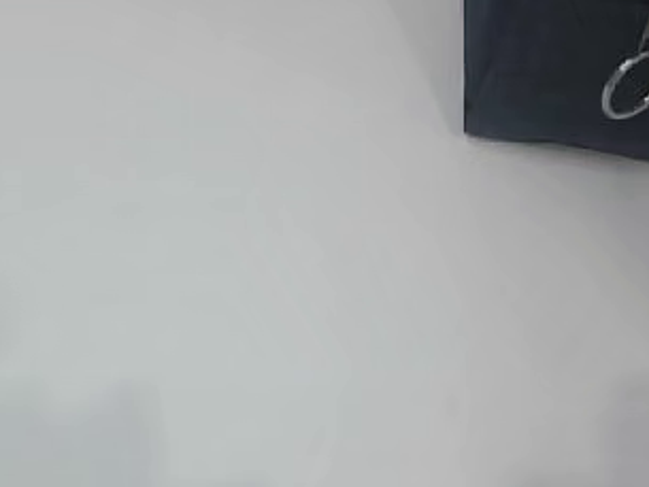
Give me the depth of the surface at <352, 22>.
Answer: ~14.6 inches
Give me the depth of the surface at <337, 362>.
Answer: ~11.3 inches
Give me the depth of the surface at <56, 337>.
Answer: ~11.7 inches
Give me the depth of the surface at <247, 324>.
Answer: ~11.7 inches
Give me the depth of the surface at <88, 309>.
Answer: ~11.9 inches
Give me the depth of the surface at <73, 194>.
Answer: ~12.9 inches
